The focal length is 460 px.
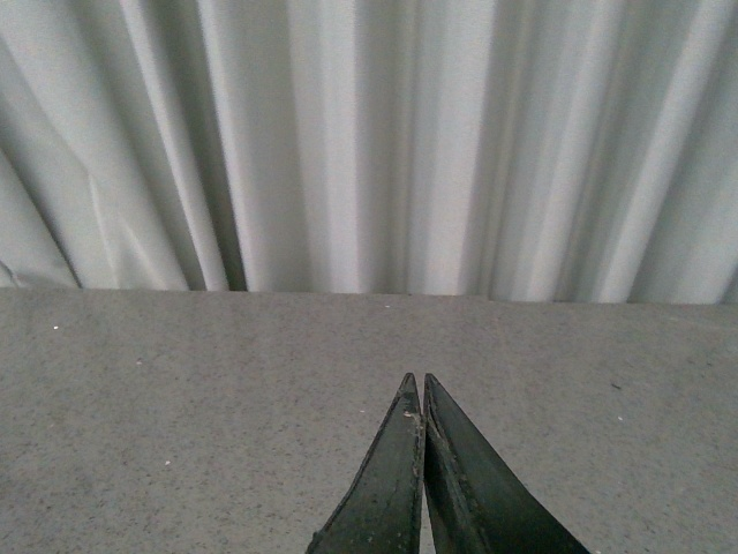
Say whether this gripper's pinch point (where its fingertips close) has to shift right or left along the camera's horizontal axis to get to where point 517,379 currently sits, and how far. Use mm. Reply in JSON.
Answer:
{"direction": "right", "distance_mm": 147}

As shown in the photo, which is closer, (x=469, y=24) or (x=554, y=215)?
(x=469, y=24)

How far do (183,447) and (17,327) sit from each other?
315mm

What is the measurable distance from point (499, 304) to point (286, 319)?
0.28 m

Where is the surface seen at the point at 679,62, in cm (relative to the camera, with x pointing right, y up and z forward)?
(30.9, 21.8, 45.3)

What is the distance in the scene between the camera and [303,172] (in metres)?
0.58

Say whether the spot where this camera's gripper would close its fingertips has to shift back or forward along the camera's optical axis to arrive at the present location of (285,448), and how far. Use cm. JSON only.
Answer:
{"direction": "forward", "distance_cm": 30.7}

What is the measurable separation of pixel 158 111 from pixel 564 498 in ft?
1.76

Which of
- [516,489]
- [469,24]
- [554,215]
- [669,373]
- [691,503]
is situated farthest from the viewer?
[554,215]

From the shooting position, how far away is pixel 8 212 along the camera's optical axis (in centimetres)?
55.6

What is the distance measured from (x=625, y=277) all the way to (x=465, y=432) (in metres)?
0.60

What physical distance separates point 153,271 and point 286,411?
0.970 feet

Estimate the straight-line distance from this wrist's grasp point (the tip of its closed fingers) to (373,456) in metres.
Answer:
0.03

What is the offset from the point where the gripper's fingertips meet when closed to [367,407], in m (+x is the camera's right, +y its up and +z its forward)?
(-0.010, -0.100, 0.347)

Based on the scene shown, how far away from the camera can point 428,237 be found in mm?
602

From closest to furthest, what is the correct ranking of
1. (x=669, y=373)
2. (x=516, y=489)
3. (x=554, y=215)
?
(x=516, y=489) → (x=669, y=373) → (x=554, y=215)

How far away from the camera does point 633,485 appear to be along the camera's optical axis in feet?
1.23

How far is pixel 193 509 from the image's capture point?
360mm

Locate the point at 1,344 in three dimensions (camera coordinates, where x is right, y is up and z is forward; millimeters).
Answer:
(-428, -72, 529)

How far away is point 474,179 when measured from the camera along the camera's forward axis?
0.54 metres

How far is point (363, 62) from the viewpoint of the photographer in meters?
0.47

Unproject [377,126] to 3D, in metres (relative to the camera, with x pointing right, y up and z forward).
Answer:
(0.009, 0.179, 0.526)

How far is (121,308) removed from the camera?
589 millimetres

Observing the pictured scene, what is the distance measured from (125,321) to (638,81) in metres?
0.66

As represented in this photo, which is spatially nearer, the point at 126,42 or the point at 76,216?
the point at 126,42

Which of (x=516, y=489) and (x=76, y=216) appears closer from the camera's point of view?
(x=516, y=489)

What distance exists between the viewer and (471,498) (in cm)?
6.5
